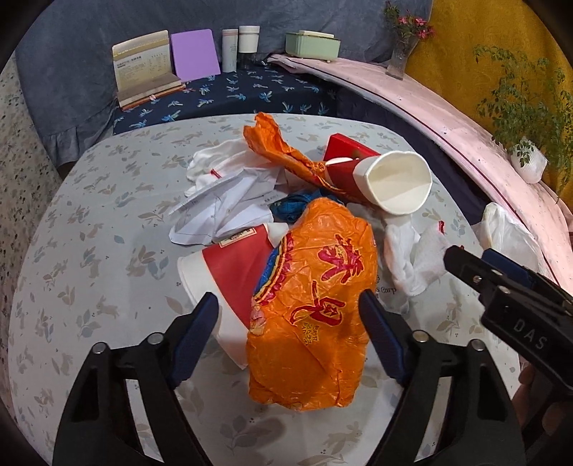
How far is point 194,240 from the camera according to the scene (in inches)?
7.20

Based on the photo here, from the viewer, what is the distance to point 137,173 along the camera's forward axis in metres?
0.243

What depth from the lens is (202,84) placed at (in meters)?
0.547

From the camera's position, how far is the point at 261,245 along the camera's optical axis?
0.495ft

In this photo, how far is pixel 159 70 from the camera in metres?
0.508

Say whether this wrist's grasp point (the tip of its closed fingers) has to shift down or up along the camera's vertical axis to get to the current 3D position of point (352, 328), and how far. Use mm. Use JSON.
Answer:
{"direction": "down", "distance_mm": 29}

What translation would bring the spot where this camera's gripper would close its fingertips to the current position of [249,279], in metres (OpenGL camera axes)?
(-0.025, 0.004, -0.009)

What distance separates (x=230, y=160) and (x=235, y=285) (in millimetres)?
138

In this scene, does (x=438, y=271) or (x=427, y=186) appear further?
(x=427, y=186)

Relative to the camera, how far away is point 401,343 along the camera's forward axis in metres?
0.066

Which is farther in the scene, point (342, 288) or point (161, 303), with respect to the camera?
point (161, 303)

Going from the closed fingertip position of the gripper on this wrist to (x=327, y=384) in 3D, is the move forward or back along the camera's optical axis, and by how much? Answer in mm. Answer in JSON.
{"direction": "back", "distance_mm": 26}

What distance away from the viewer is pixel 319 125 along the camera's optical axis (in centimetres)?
34.7

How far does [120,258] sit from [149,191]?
9.4cm

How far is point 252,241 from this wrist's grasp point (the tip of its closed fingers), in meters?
0.042

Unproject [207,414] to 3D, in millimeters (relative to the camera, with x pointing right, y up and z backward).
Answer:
(-55, -127, -107)

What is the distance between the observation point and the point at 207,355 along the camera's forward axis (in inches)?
5.31

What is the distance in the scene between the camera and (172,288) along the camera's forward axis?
159 mm

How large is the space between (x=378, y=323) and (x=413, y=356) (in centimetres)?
2.4

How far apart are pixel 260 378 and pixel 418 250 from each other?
161 mm

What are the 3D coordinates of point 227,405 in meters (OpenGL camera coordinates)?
(-0.041, -0.119, -0.114)

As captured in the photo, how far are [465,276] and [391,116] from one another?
636mm

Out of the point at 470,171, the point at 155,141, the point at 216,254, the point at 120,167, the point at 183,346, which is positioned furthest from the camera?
the point at 470,171

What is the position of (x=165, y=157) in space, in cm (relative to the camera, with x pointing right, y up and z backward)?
(-17.2, 10.7, -26.5)

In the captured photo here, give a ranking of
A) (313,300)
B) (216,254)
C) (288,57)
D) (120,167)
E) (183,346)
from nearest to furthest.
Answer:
(183,346) → (313,300) → (216,254) → (120,167) → (288,57)

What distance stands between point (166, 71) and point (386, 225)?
842mm

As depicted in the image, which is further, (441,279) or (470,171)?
(470,171)
